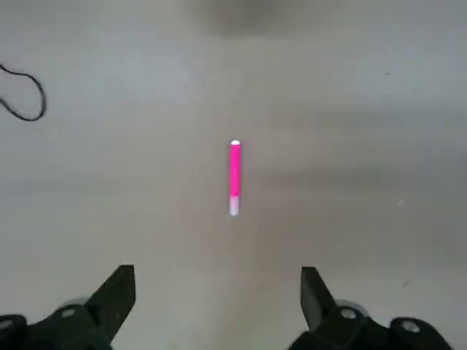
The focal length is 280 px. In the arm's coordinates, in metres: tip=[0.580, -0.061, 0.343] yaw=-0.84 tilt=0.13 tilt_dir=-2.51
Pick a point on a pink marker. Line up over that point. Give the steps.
Pink marker: pixel (236, 145)
Going straight down, the gripper lands at: (235, 158)
Gap right in the image ≈ 0.000 m
Gap up in the image ≈ 0.023 m
Image right, in the arm's axes = (cos(yaw), sin(yaw)) = (cos(-0.84), sin(-0.84)) = (0.667, -0.745)
Image up, in the arm's axes = (-sin(yaw), cos(yaw)) = (0.745, 0.667)
Move = gap right * image right + gap up * image up = 0.000 * (0.667, -0.745) + 0.023 * (0.745, 0.667) = (0.017, 0.015) m
Goal = tip + move = (0.580, -0.061) + (0.017, 0.015) = (0.597, -0.046) m
Length of the move = sqrt(0.017^2 + 0.015^2) = 0.023 m
Lined up already (within 0.02 m)? 0.023 >= 0.02, so no
